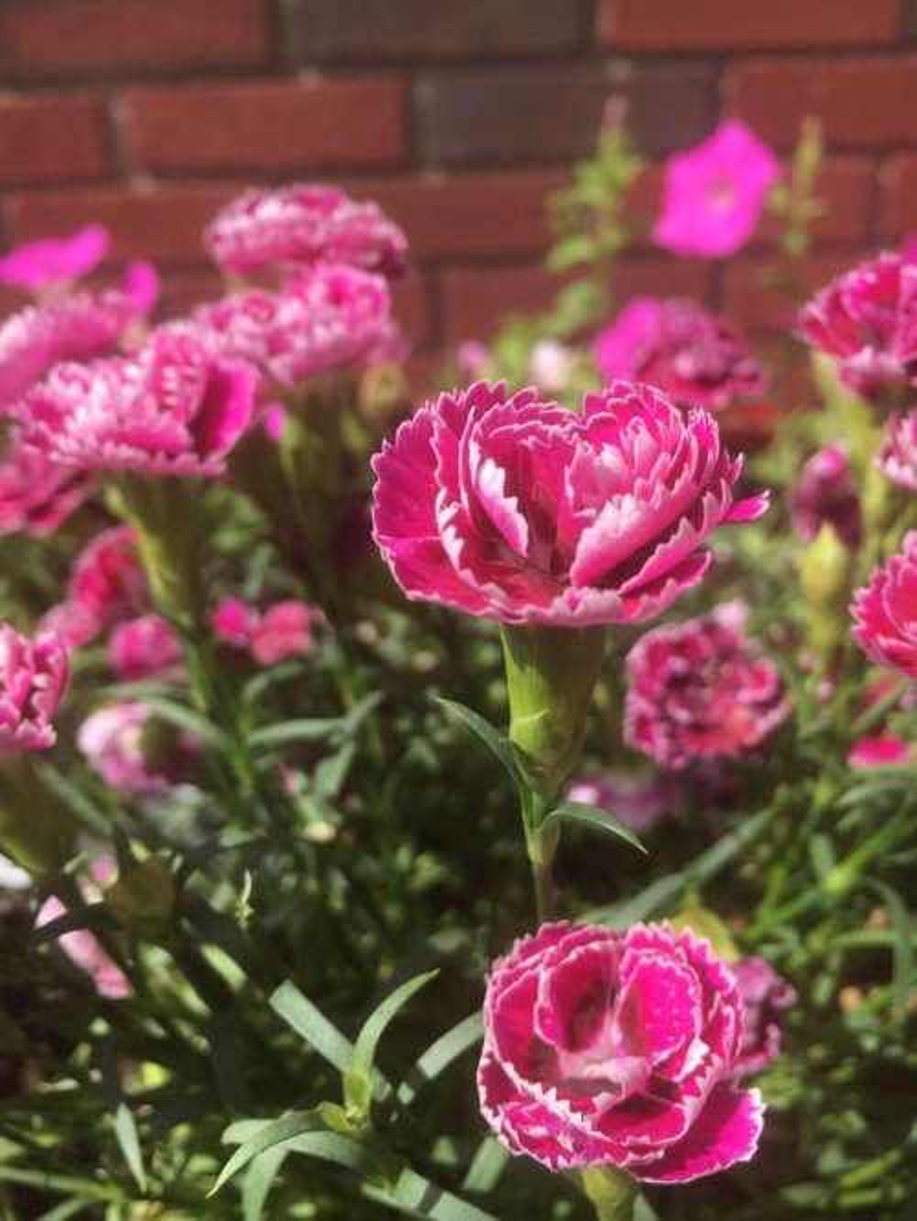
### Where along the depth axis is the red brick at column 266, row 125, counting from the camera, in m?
About 1.26 metres

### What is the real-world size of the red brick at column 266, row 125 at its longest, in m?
About 0.19 metres

